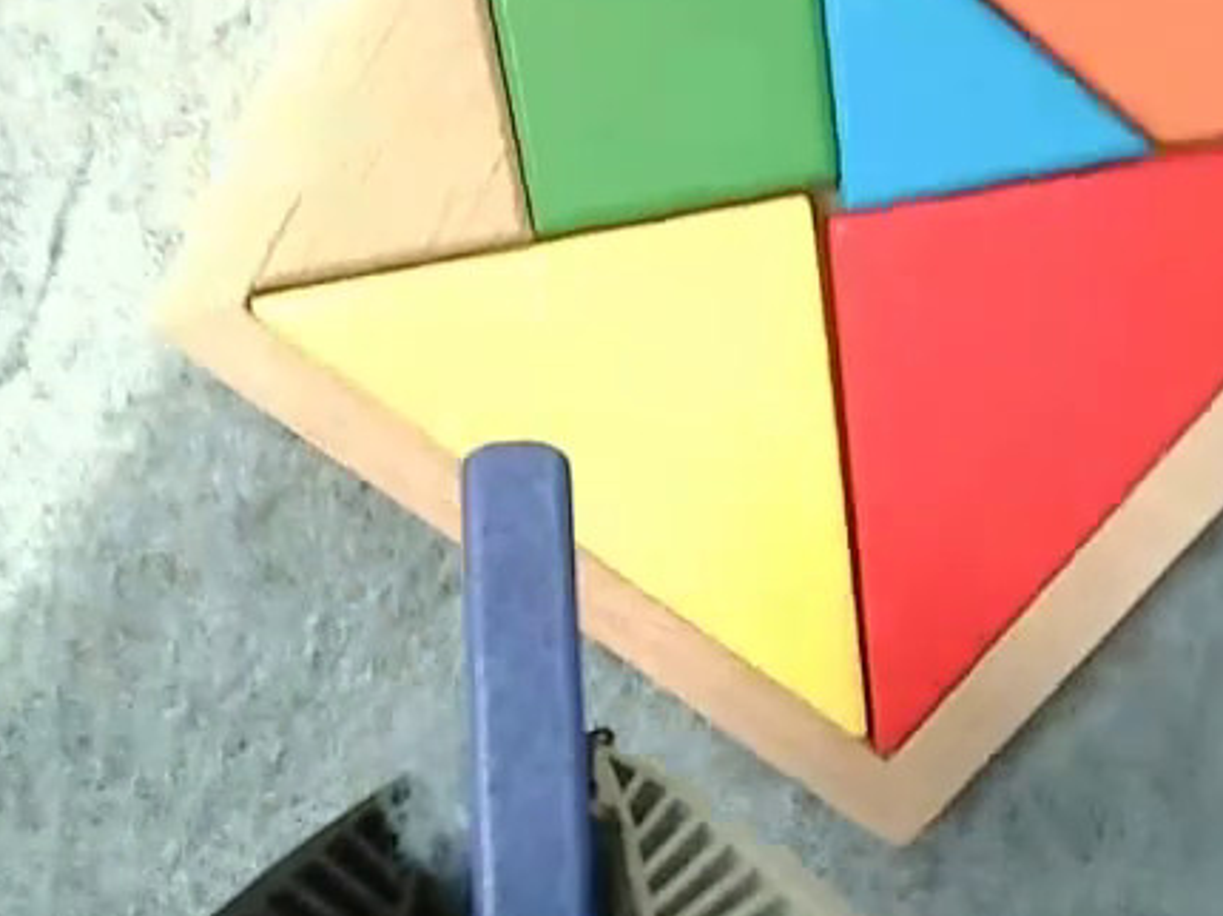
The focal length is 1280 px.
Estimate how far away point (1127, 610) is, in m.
0.16
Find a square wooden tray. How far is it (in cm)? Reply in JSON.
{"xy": [351, 416], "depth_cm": 16.1}
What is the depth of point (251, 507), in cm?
17.7
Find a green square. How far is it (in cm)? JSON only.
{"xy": [661, 58], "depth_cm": 14.2}
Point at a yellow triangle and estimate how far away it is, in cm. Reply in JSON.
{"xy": [632, 396], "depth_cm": 15.7}
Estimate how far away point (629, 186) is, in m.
0.15
